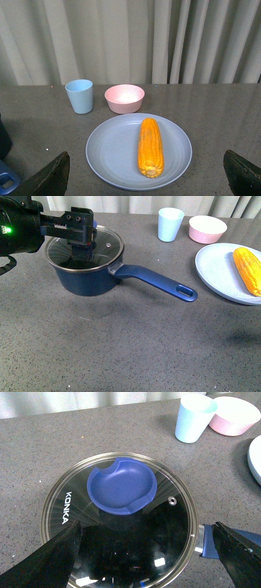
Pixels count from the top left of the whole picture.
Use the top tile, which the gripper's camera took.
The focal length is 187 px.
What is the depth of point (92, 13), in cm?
60.2
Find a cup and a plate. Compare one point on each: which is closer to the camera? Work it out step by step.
Cup: at (80, 96), depth ≈ 50.5 cm
Plate: at (112, 154), depth ≈ 40.6 cm
Comparison: 40.6 < 50.5
Closer: plate
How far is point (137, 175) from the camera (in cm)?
36.0
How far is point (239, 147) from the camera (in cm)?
42.9
